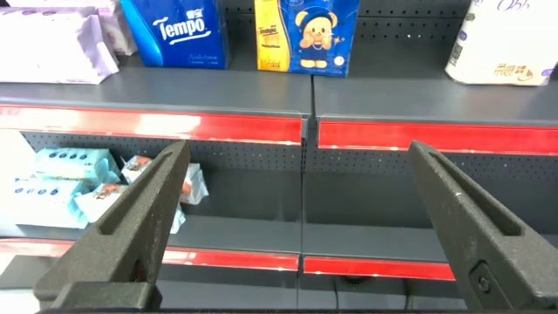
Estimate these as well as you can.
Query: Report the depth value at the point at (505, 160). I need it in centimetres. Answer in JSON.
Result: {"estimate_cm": 84.8}
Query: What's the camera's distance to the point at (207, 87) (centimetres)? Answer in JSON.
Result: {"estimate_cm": 47.0}
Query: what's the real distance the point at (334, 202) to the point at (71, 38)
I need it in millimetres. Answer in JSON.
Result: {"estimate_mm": 687}
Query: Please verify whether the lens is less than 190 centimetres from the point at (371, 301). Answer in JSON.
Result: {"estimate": true}
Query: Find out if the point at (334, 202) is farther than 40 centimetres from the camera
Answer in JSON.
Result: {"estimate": true}
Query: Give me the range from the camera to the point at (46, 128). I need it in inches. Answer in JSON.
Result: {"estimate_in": 17.8}
